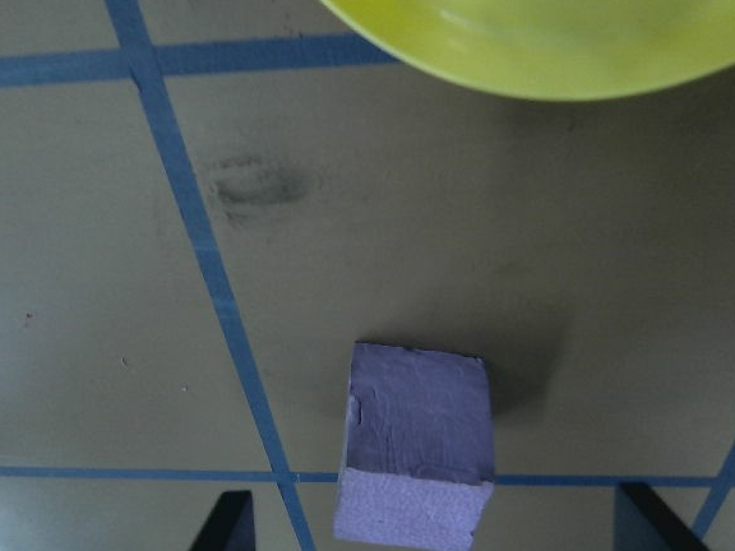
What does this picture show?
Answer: A purple block sits on a grayish surface marked with a grid of blue tape, with part of a rounded yellow object at the top and dark gripper fingertips at the bottom edge.
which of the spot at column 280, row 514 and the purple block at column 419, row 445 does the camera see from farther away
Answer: The spot at column 280, row 514
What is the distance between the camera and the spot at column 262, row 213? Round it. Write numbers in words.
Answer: Twenty-two centimetres
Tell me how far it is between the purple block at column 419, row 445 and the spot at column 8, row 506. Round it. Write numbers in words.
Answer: Thirty-two centimetres
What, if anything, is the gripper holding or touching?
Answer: The gripper is open and isn't holding or touching anything.
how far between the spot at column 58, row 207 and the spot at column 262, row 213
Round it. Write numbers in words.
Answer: Eight centimetres
